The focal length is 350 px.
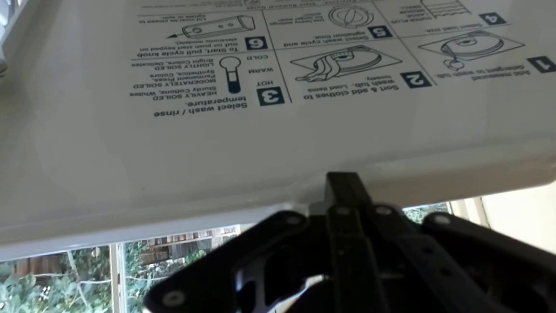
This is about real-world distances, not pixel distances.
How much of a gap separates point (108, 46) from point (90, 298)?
388.9cm

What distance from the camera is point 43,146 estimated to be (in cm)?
19.6

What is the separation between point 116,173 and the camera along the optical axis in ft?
0.605

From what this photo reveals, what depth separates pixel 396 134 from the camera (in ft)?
0.655

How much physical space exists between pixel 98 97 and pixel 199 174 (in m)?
0.091

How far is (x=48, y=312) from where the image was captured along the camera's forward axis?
10.559ft

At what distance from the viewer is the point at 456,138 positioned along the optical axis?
197 mm

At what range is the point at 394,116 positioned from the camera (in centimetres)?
20.8

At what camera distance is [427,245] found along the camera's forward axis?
0.100 metres

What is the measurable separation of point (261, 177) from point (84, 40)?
0.181 meters

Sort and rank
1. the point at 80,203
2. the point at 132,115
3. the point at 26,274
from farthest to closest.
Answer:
the point at 26,274, the point at 132,115, the point at 80,203

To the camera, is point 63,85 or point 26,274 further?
point 26,274

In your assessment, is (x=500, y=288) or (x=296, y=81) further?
(x=296, y=81)

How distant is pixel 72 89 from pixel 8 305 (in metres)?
3.842

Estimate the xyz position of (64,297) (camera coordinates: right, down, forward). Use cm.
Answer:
(-202.3, 133.5, 334.0)

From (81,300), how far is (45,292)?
0.317 m

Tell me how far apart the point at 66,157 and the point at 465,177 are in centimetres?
20.8

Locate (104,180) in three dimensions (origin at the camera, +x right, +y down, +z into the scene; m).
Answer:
(-0.089, 0.012, 0.182)

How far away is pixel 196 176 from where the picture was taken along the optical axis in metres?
0.184

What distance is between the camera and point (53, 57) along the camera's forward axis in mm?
245

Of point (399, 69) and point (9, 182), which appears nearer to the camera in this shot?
point (9, 182)

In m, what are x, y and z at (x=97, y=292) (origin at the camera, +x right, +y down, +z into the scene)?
(-1.777, 1.342, 3.467)

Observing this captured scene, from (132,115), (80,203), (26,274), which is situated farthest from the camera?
(26,274)
